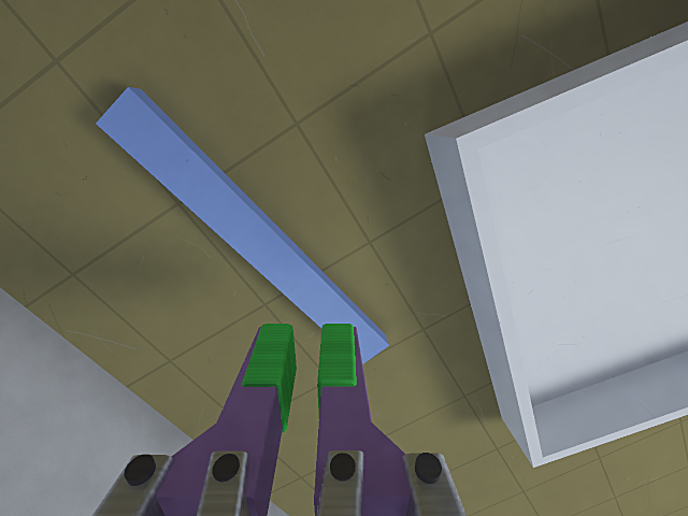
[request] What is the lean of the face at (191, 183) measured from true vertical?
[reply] 90 deg
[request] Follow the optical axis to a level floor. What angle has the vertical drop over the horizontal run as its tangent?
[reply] 66 deg
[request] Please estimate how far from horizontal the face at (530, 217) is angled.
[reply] 0 deg
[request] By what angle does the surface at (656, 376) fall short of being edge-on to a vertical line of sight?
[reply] 0 deg
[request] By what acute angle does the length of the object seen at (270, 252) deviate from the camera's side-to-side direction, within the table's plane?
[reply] 50 deg
